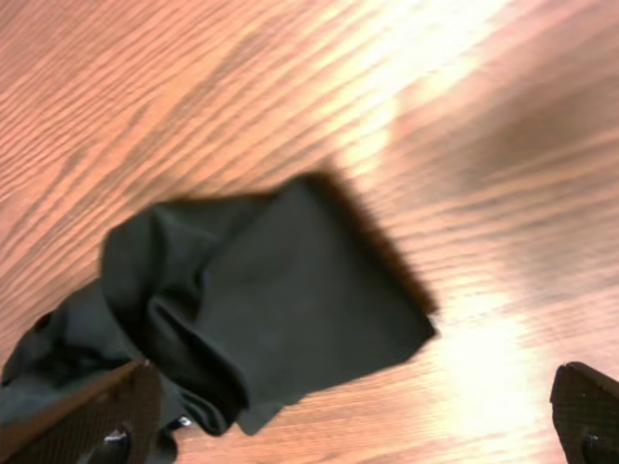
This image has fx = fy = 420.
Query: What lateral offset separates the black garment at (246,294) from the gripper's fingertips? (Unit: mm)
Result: 68 left
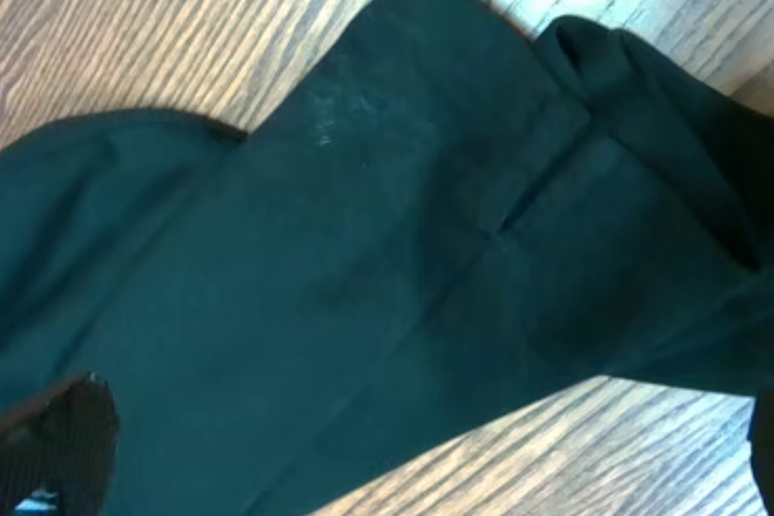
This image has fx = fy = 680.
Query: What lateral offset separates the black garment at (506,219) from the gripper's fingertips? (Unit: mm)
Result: 23 right
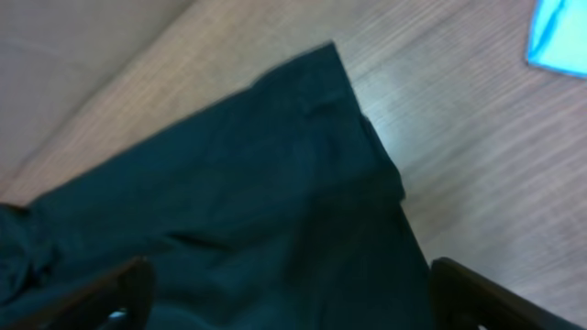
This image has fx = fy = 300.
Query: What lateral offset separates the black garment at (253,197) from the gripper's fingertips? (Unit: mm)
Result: 36 left
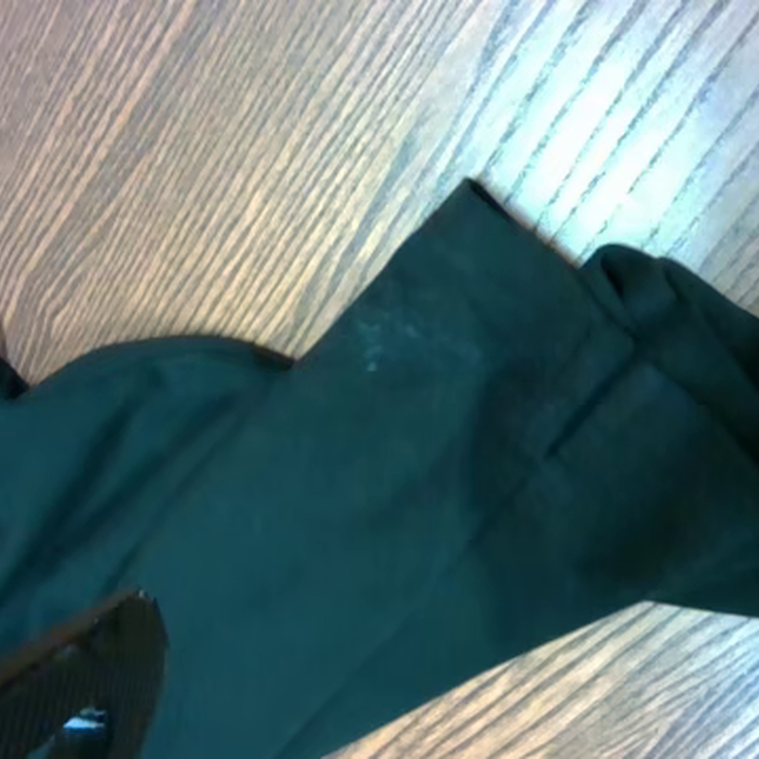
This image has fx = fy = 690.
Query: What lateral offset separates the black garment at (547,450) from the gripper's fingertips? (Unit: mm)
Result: 20 right
